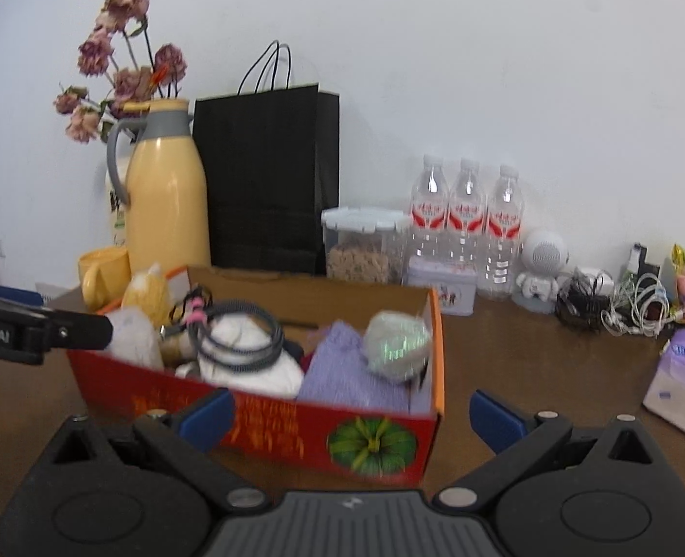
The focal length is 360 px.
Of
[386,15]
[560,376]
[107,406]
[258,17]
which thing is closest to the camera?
[107,406]

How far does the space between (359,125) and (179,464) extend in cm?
62.9

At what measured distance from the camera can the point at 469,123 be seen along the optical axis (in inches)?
21.73

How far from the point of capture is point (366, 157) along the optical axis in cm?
62.1

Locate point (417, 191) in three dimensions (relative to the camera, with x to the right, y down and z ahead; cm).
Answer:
(12.6, -14.7, 59.0)

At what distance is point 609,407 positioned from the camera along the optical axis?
0.29 m

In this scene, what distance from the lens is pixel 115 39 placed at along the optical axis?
66.2 cm

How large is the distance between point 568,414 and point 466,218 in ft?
1.15

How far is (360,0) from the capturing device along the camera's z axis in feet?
1.73

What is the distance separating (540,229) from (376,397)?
17.32 inches

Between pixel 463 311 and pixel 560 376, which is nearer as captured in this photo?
pixel 560 376

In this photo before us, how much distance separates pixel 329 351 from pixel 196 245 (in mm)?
329

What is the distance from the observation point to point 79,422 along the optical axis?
68mm

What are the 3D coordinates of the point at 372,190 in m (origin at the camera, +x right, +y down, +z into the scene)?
(0.052, -0.157, 0.637)

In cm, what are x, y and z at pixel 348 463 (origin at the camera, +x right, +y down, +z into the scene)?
(0.4, 12.6, 22.4)

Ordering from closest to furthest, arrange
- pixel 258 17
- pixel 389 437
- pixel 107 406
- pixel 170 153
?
pixel 389 437 < pixel 107 406 < pixel 170 153 < pixel 258 17

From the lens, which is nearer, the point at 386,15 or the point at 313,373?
the point at 313,373

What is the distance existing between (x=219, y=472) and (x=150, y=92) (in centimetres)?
65.6

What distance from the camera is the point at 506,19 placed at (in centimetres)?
46.8

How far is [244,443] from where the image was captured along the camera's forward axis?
0.24 metres

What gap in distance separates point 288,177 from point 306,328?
245mm

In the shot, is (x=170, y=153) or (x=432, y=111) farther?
(x=432, y=111)

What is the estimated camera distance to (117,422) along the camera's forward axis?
261mm
